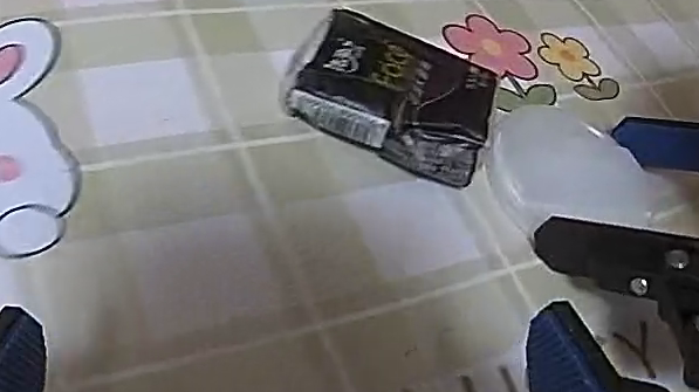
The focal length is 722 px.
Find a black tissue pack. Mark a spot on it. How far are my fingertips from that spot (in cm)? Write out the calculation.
Where the fingertips would meet: at (280, 304), depth ≈ 13.1 cm
Black tissue pack: at (392, 101), depth ≈ 21.8 cm
Forward = object depth − fingertip depth = 21.8 − 13.1 = 8.7 cm
Right of the fingertips ≈ 3.4 cm
Down from the fingertips ≈ -4.0 cm
Straight-line distance = √(forward² + right² + down²) = √(8.7² + 3.4² + (-4.0)²) = 10.2 cm
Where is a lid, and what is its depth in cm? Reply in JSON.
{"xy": [562, 165], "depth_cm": 24.1}
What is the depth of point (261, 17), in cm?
26.1
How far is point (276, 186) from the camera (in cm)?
21.0
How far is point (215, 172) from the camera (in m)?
0.207
